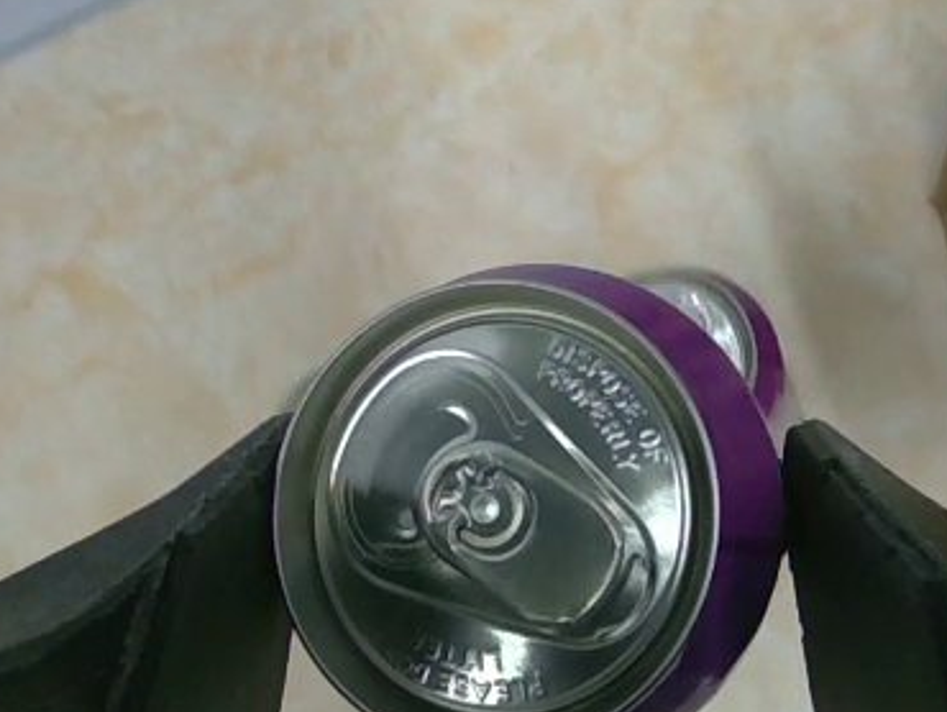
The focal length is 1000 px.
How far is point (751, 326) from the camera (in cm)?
27.9
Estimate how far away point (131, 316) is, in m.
0.488
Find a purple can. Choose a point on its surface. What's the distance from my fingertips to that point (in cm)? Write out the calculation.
Where the fingertips would meet: pixel (551, 445), depth ~ 14.9 cm
Purple can: pixel (528, 559), depth ~ 11.1 cm
Ahead = object depth - fingertip depth = 11.1 - 14.9 = -3.8 cm
Right of the fingertips ~ -0.3 cm
Down from the fingertips ~ 0.8 cm
Straight-line distance = sqrt(ahead**2 + right**2 + down**2) = sqrt((-3.8)**2 + (-0.3)**2 + 0.8**2) = 3.9 cm
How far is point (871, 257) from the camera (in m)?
0.385
